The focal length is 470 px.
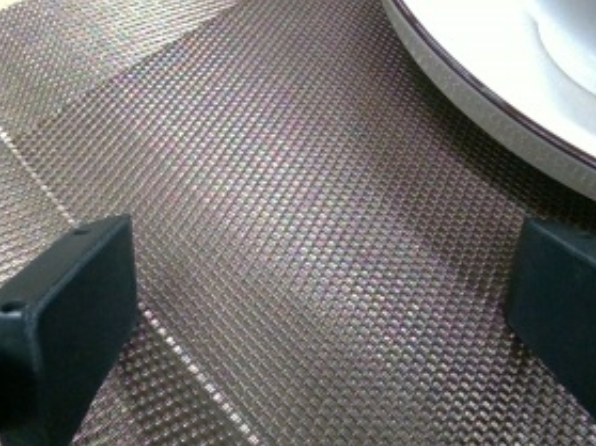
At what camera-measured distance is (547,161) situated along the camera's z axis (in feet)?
0.312

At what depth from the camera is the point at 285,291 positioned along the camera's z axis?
4.18 inches

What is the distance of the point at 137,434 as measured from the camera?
0.298 feet

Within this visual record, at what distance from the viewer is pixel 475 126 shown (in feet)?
0.425

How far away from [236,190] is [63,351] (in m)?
0.062

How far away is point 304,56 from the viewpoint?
0.138 meters

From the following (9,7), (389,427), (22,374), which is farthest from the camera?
(9,7)

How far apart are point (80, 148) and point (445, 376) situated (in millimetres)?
106

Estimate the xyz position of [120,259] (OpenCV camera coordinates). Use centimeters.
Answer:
(-3.2, 0.7, 8.2)

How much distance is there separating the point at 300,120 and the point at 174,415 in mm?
80

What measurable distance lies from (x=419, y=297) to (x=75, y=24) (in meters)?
0.130

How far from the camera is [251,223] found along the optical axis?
0.372 feet

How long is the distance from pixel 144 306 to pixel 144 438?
2.7 cm

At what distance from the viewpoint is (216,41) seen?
0.459 feet

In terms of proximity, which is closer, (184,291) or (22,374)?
(22,374)

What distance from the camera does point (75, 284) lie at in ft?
0.220

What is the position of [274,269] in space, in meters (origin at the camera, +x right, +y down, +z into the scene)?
(-0.006, 0.011, 0.108)

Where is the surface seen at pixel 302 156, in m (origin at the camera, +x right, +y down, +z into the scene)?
(0.001, -0.017, 0.123)

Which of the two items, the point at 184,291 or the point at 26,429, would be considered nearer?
the point at 26,429

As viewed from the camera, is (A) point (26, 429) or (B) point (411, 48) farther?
(B) point (411, 48)

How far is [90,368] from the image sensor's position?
0.071 m

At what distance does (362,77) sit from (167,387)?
0.098m

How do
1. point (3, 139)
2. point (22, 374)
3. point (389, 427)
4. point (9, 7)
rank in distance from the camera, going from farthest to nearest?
point (9, 7), point (3, 139), point (389, 427), point (22, 374)
